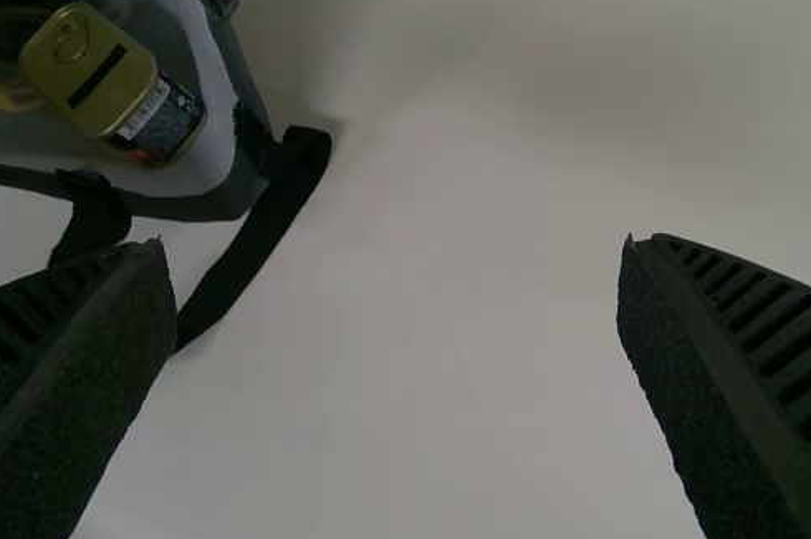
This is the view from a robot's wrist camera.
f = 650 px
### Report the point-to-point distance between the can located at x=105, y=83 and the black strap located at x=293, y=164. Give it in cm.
11.1 centimeters.

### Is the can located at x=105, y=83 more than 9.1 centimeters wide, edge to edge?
No.

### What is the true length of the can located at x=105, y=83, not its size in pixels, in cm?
10.8 centimeters.

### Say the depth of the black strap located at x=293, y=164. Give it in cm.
34.9 centimeters.

